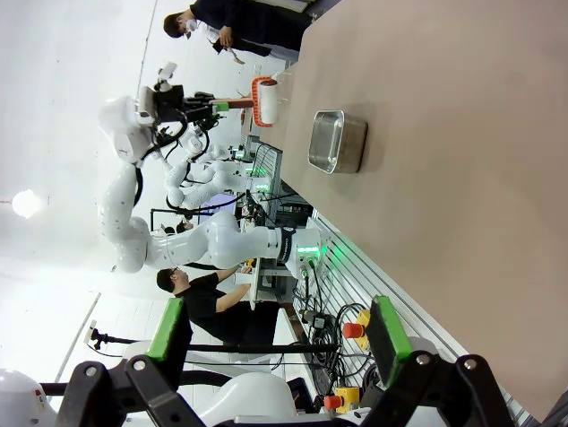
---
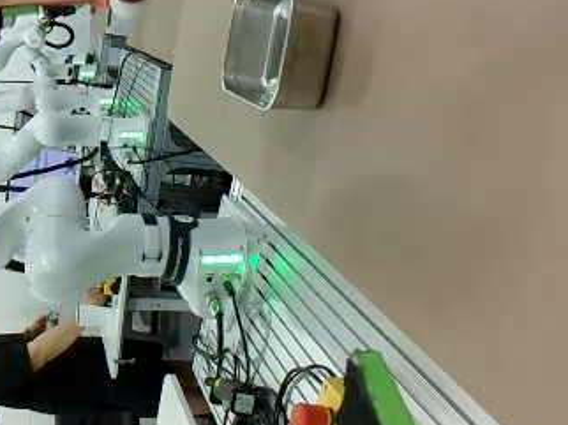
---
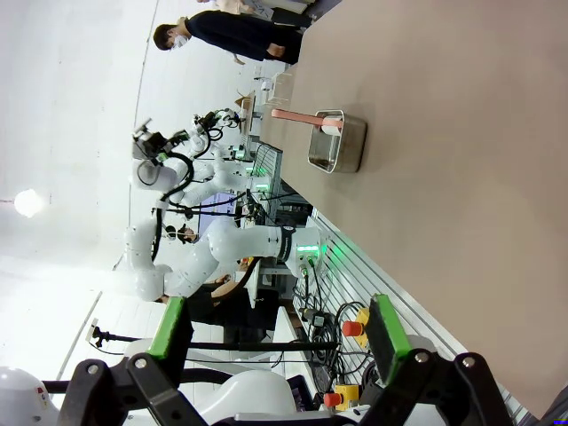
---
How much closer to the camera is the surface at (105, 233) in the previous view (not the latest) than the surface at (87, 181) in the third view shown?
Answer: 113.8 inches
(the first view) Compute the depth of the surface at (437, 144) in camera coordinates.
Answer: 16.0 inches
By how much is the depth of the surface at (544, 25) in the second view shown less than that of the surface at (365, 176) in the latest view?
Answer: 8.9 inches
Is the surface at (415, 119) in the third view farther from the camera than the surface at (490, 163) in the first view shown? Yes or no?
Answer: yes
